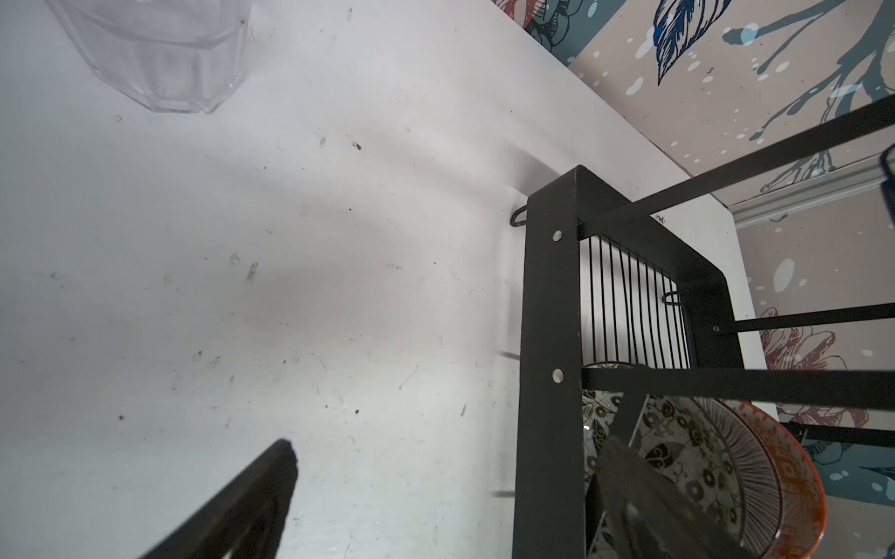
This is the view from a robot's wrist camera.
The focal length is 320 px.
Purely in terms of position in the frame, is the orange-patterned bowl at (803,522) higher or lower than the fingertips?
Lower.

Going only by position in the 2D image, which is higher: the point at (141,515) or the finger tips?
The finger tips.

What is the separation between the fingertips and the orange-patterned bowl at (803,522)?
0.291 meters.

